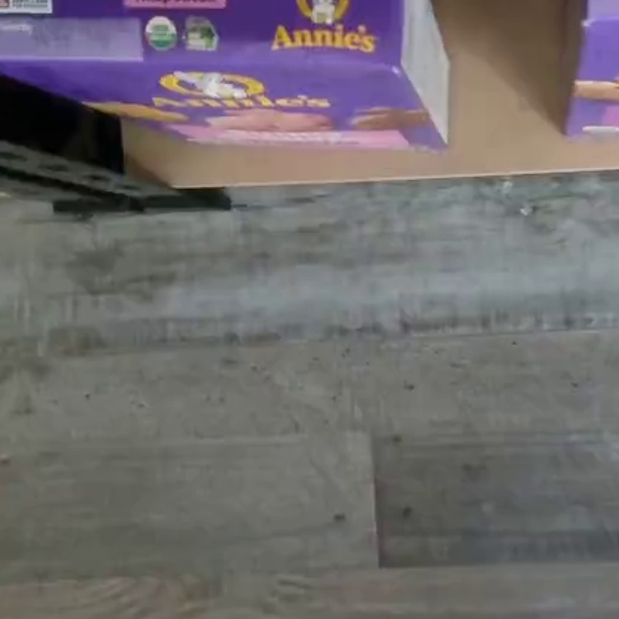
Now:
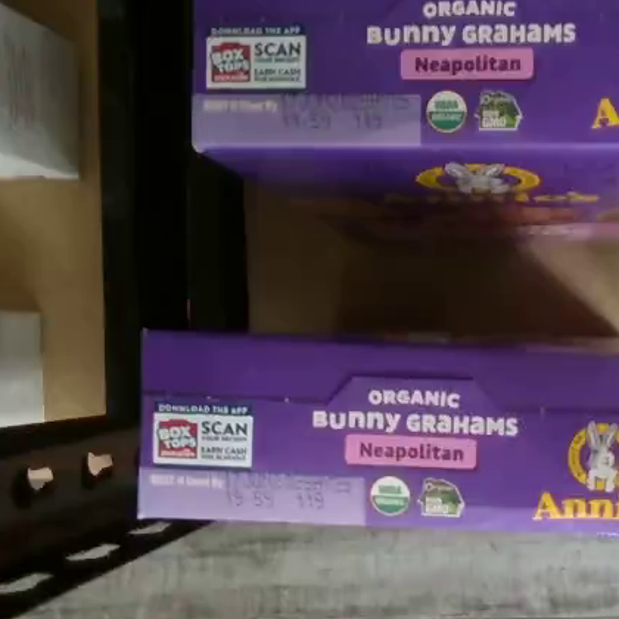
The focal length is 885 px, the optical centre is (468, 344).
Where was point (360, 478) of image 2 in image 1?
[137, 20]
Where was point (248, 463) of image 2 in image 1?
[50, 11]
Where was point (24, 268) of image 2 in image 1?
out of view
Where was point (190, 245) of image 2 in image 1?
out of view
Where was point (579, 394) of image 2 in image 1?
out of view
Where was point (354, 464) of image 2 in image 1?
[132, 9]
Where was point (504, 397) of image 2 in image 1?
out of view
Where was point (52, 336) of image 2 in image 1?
out of view
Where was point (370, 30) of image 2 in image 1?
out of view
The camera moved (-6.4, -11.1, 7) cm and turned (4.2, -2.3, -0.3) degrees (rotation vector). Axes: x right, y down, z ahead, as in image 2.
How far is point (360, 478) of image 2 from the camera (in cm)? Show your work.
In image 1: (137, 20)
Lens distortion: small
Corrected for the turn = (137, 20) rotated by (-4.2, 2.3, 0.3) degrees = (186, 94)
Disparity in y = 94 - 478 = -384 px
Pixels from centre = 94 - 344 = -250 px
Depth = (focal length × move down - pixels from centre × move ahead) / disparity = (885 × (-11.1) - (-250) × 7) / (-384) = (-9823.5 - (-1750)) / (-384) = -8073.5 / (-384) = 21.0 cm
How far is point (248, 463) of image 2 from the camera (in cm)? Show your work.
In image 1: (50, 11)
Lens distortion: small
Corrected for the turn = (50, 11) rotated by (-4.2, 2.3, 0.3) degrees = (104, 86)
Disparity in y = 86 - 463 = -377 px
Pixels from centre = 86 - 344 = -258 px
Depth = (focal length × move down - pixels from centre × move ahead) / disparity = (885 × (-11.1) - (-258) × 7) / (-377) = (-9823.5 - (-1806)) / (-377) = -8017.5 / (-377) = 21.3 cm
